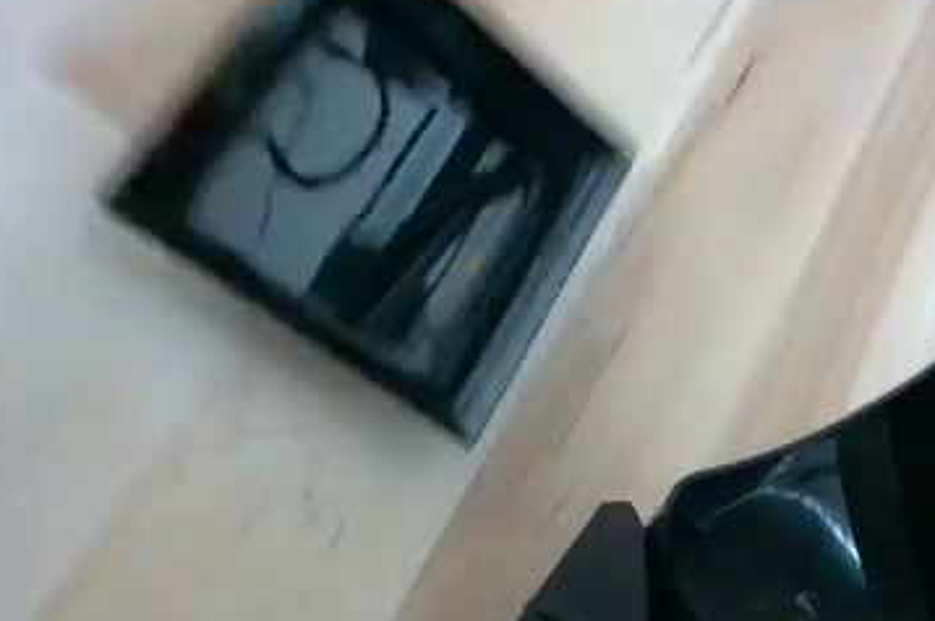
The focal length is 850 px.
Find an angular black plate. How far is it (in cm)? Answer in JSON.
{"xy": [374, 173], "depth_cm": 13.3}
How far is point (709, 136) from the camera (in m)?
0.181
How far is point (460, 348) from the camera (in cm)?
13.8
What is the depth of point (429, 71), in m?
0.139
